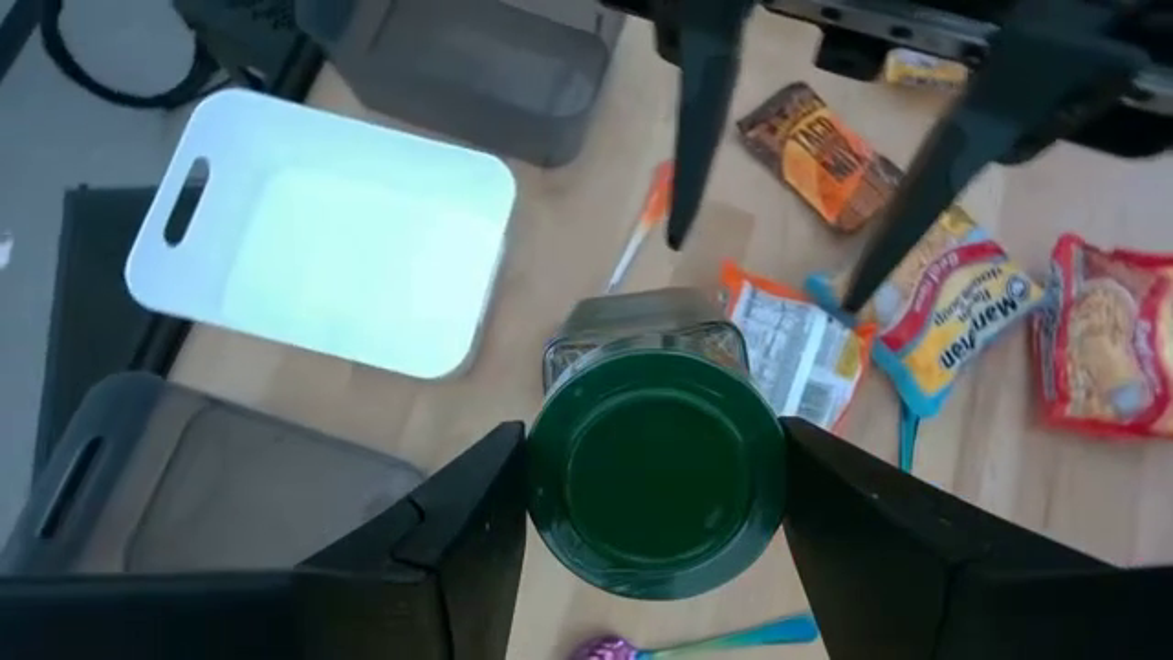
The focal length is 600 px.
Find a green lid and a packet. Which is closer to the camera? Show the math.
Green lid: at (653, 446), depth ≈ 9.1 cm
Packet: at (796, 136), depth ≈ 44.5 cm
Depths: 9.1 < 44.5
Closer: green lid
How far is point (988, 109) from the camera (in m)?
0.143
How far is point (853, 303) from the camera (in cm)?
15.9
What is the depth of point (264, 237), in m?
0.405
